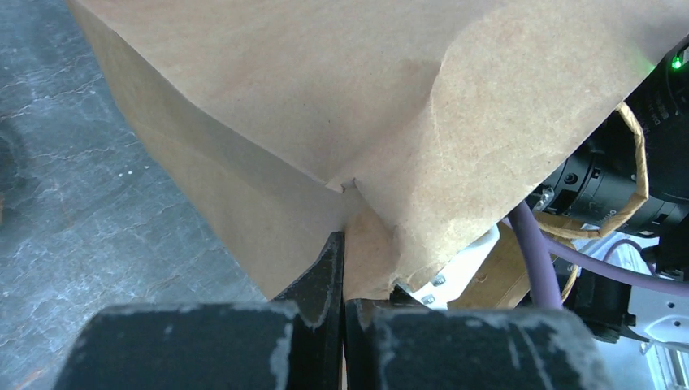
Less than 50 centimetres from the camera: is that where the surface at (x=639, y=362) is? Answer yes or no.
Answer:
no
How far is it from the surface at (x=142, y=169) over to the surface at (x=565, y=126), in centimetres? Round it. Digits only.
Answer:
32
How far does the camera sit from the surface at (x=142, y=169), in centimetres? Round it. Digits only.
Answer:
31
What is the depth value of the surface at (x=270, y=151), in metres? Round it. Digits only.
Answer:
0.12
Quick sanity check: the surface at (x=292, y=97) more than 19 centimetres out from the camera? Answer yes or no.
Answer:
no
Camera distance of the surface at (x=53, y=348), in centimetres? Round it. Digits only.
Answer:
27
